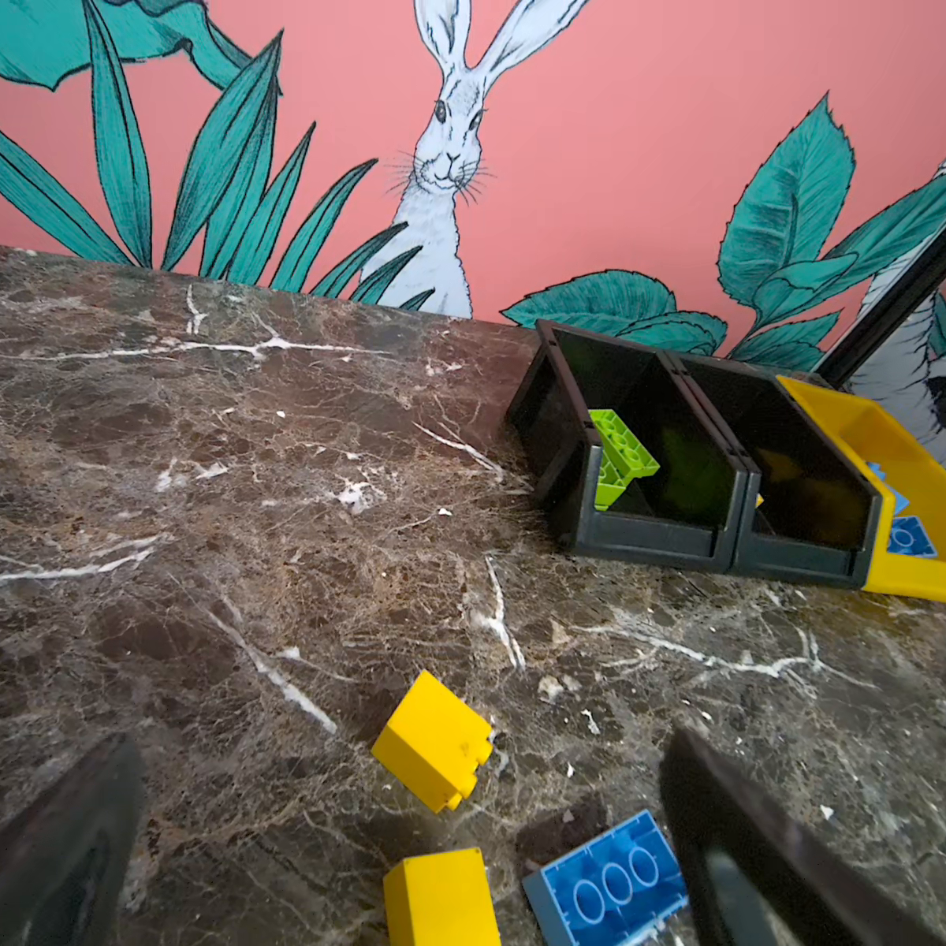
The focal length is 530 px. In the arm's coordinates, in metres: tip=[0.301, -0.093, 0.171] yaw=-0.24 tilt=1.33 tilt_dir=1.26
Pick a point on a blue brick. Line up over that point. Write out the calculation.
Blue brick: pixel (608, 895)
Spot straight below the gripper: (272, 945)
Error right in the image ≈ 0.130 m
Error up in the image ≈ 0.015 m
Image right, in the arm's axes = (cos(yaw), sin(yaw)) = (cos(-0.24), sin(-0.24)) = (0.971, -0.238)
Image up, in the arm's axes = (-sin(yaw), cos(yaw)) = (0.238, 0.971)
Move = error right · image right + error up · image up = 0.130 · (0.971, -0.238) + 0.015 · (0.238, 0.971) = (0.130, -0.016) m
Goal = tip + move = (0.301, -0.093) + (0.130, -0.016) = (0.431, -0.109) m
Distance to move = √(0.130² + (-0.016)²) = 0.131 m
Lined up already (within 0.02 m)? 0.131 ≥ 0.02, so no
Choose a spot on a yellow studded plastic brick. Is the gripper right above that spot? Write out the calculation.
Yellow studded plastic brick: pixel (434, 746)
Spot straight below the gripper: (272, 945)
Error right in the image ≈ 0.055 m
Error up in the image ≈ 0.058 m
Image right, in the arm's axes = (cos(yaw), sin(yaw)) = (cos(-0.24), sin(-0.24)) = (0.971, -0.238)
Image up, in the arm's axes = (-sin(yaw), cos(yaw)) = (0.238, 0.971)
Move = error right · image right + error up · image up = 0.055 · (0.971, -0.238) + 0.058 · (0.238, 0.971) = (0.067, 0.043) m
Goal = tip + move = (0.301, -0.093) + (0.067, 0.043) = (0.368, -0.050) m
Distance to move = √(0.067² + 0.043²) = 0.080 m
Lined up (within 0.02 m)? 0.080 ≥ 0.02, so no
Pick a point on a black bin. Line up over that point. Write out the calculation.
Black bin: pixel (623, 379)
Spot straight below the gripper: (272, 945)
Error right in the image ≈ 0.238 m
Error up in the image ≈ 0.350 m
Image right, in the arm's axes = (cos(yaw), sin(yaw)) = (cos(-0.24), sin(-0.24)) = (0.971, -0.238)
Image up, in the arm's axes = (-sin(yaw), cos(yaw)) = (0.238, 0.971)
Move = error right · image right + error up · image up = 0.238 · (0.971, -0.238) + 0.350 · (0.238, 0.971) = (0.314, 0.283) m
Goal = tip + move = (0.301, -0.093) + (0.314, 0.283) = (0.615, 0.190) m
Distance to move = √(0.314² + 0.283²) = 0.423 m
Lined up already (within 0.02 m)? 0.423 ≥ 0.02, so no
